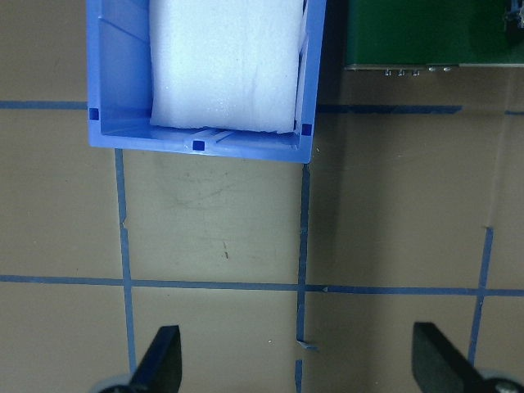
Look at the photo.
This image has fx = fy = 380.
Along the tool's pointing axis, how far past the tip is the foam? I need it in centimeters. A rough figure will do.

28 cm

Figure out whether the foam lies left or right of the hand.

left

